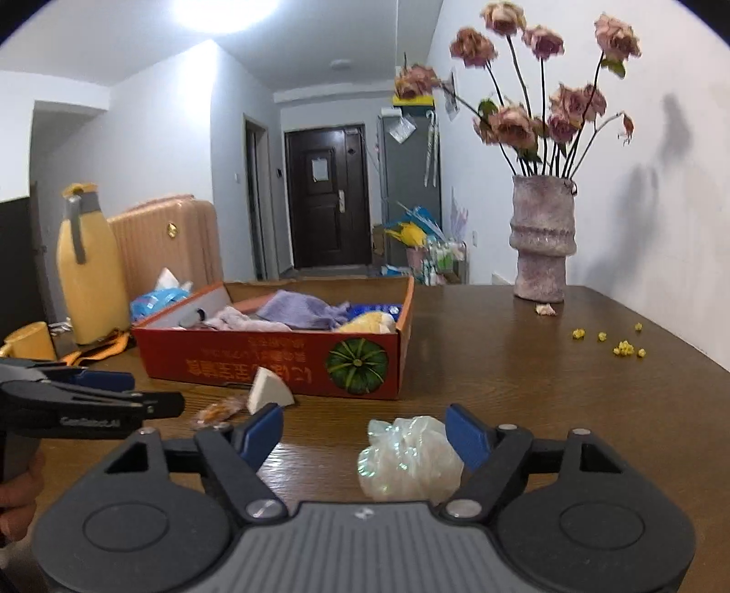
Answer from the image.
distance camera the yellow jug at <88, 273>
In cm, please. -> roughly 47.1 centimeters
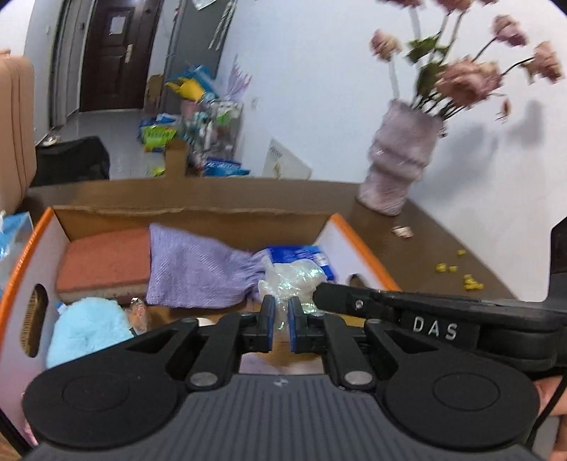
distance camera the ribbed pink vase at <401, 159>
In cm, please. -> roughly 47.4 centimeters
